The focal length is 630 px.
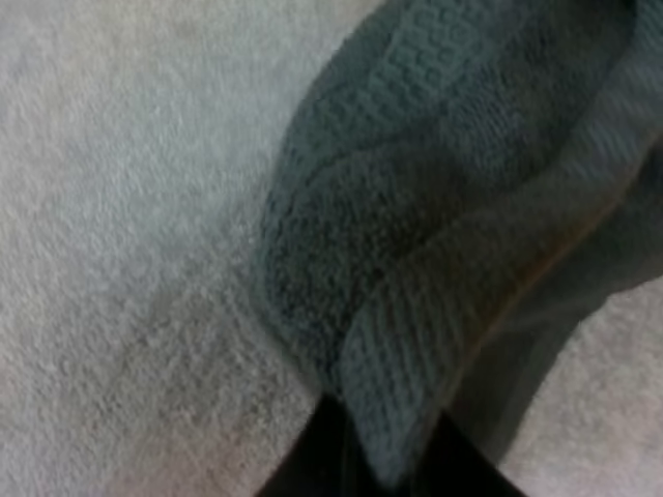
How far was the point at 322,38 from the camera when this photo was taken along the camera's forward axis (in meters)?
0.29

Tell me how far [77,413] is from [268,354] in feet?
0.32

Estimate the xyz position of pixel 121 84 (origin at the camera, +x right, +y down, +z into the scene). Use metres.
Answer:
(-0.106, -0.083, 0.301)

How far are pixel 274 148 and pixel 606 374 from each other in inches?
7.16

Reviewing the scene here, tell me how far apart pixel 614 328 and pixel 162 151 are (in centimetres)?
22.2

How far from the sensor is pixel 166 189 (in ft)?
0.98

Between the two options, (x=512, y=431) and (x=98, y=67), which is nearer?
(x=512, y=431)

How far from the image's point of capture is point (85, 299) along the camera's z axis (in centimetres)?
30.4

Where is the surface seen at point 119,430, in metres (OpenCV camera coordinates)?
(-0.107, 0.081, 0.303)

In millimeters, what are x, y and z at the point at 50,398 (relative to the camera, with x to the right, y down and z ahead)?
(-142, 67, 306)

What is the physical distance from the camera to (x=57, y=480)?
0.31m

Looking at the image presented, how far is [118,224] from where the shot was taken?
0.990 feet

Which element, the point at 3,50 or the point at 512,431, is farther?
the point at 3,50

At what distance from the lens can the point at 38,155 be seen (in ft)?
1.00

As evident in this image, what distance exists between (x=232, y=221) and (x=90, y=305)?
0.263ft

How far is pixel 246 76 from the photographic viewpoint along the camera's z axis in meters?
0.29

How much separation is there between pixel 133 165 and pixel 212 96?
5.0 centimetres

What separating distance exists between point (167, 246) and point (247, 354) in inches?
2.50

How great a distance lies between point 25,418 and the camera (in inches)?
12.11

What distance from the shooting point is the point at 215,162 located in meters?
0.30

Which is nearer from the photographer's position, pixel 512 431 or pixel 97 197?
pixel 512 431
